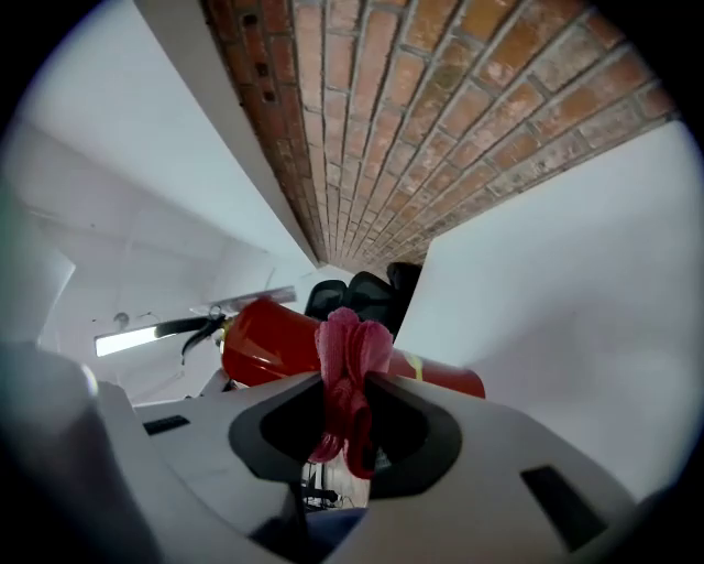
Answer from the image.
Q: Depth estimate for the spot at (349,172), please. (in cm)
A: 46.5 centimetres
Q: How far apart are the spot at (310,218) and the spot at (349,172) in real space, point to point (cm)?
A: 57.5 centimetres
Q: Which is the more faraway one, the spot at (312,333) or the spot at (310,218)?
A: the spot at (310,218)
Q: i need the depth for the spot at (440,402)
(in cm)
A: 6.1 centimetres
